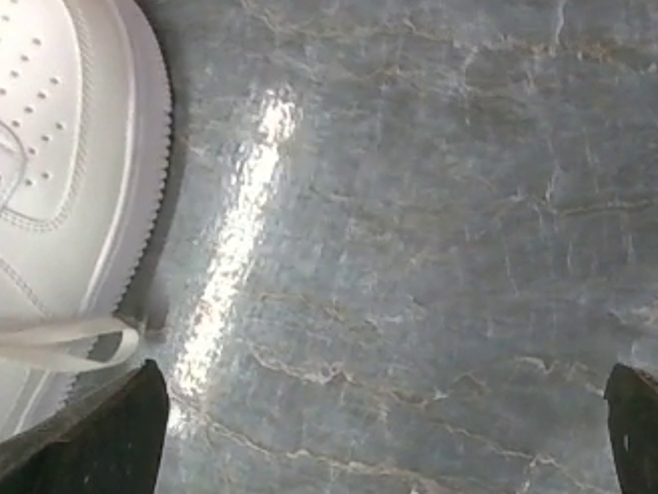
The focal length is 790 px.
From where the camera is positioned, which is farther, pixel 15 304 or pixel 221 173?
pixel 221 173

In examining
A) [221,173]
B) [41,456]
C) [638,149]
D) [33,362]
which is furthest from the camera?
[221,173]

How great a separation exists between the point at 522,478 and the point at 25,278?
0.727 ft

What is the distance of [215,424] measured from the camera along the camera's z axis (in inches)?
14.41

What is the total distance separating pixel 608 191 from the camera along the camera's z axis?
308mm

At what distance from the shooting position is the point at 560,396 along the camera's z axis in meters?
0.320

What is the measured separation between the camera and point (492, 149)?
1.048 feet

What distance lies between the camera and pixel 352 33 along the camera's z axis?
0.332 m

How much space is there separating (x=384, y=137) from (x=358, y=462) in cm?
14.3

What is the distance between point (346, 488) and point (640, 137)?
19.7cm

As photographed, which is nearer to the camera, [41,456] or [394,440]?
[41,456]

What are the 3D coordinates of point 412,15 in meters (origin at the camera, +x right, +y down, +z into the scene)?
(0.035, -0.095, 0.324)

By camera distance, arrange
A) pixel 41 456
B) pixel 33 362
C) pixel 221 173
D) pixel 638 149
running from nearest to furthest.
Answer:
1. pixel 41 456
2. pixel 638 149
3. pixel 33 362
4. pixel 221 173

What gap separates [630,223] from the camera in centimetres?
30.6

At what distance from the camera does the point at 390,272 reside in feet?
1.103

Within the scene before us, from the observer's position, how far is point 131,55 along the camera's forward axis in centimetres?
33.4

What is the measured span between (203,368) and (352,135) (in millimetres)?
126

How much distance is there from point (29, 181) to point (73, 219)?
0.023 metres

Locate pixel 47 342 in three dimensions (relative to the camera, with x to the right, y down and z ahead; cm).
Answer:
(-11.5, 3.9, 33.0)

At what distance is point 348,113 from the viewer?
33.5 centimetres

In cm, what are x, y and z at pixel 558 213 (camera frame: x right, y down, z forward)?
(9.4, -1.3, 31.4)

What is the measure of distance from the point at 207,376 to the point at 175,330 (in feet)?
0.085

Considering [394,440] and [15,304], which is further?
[394,440]
